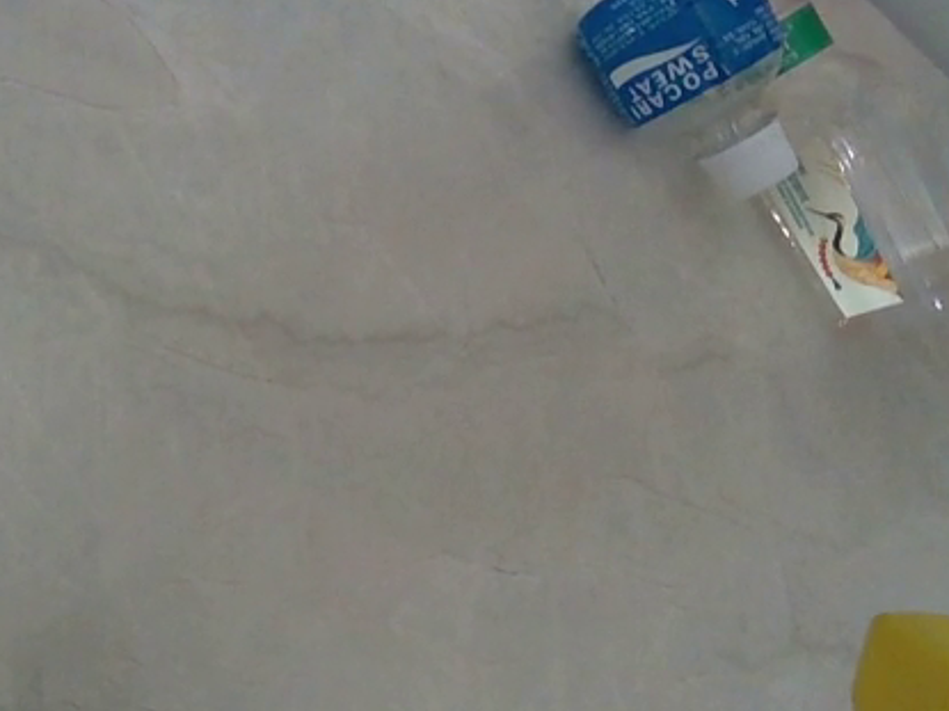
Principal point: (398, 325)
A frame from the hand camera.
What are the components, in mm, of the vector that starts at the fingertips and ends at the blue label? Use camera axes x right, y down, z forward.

[97, -136, 208]

